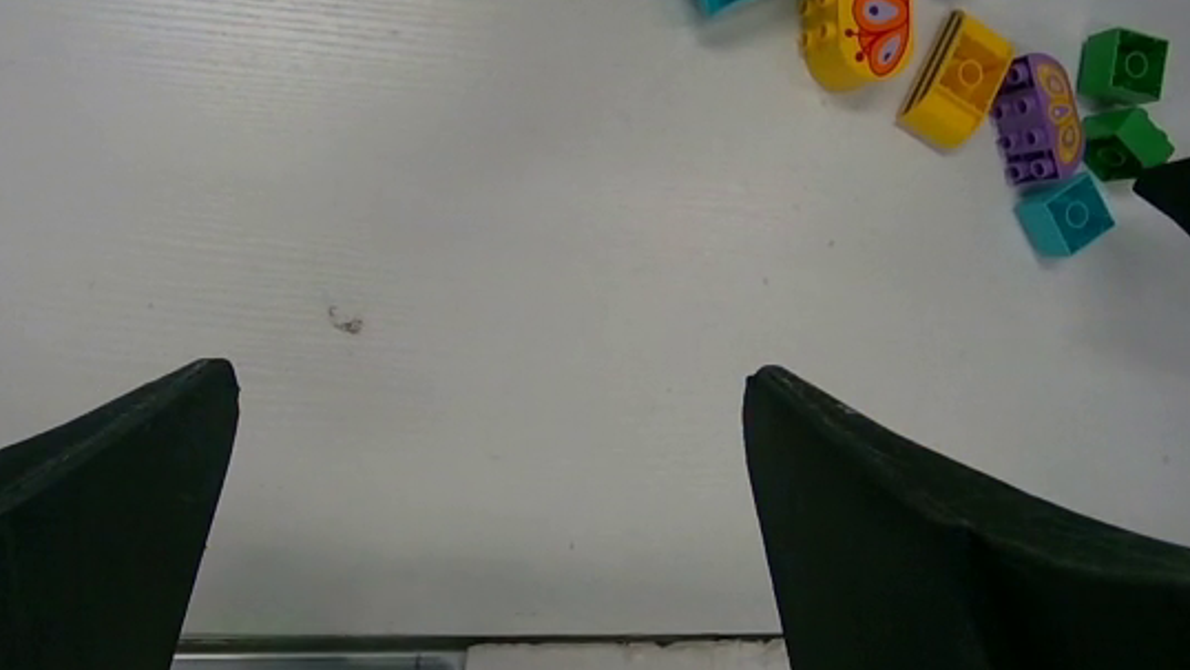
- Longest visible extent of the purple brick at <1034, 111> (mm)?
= 63
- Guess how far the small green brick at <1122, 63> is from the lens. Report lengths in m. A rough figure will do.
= 0.43
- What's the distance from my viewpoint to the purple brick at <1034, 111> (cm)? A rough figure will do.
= 41
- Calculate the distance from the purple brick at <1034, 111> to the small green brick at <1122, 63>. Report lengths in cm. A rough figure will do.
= 6
